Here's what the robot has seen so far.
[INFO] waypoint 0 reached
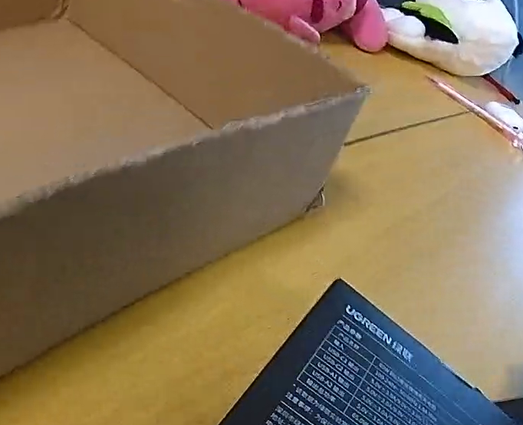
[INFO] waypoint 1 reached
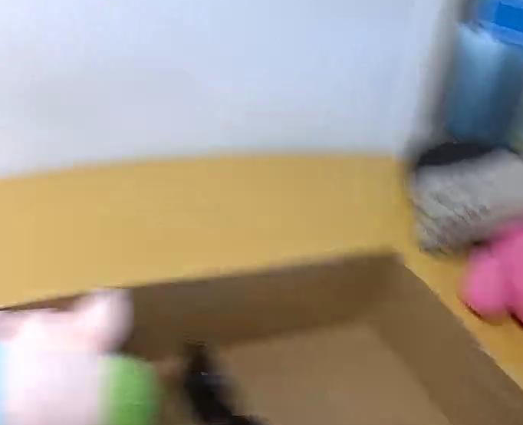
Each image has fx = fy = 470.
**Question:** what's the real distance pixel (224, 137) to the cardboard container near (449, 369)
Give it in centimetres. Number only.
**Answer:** 62.8

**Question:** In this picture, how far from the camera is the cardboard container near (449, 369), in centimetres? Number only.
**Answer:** 35.4

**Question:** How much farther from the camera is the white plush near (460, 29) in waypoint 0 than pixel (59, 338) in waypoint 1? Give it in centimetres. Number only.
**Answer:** 26.0

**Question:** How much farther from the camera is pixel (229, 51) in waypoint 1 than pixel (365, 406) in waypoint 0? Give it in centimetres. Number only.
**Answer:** 68.7

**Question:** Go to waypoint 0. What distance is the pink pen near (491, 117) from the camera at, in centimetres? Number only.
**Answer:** 47.4

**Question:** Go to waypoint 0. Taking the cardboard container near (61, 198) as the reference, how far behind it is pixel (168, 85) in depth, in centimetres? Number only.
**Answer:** 20.4

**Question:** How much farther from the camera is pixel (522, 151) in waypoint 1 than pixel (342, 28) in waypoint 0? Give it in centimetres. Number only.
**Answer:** 34.3

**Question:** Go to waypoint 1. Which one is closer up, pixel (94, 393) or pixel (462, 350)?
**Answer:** pixel (94, 393)

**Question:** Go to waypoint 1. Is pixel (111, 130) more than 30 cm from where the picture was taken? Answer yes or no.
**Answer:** Yes

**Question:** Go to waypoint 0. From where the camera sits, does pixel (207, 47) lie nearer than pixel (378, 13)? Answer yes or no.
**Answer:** Yes

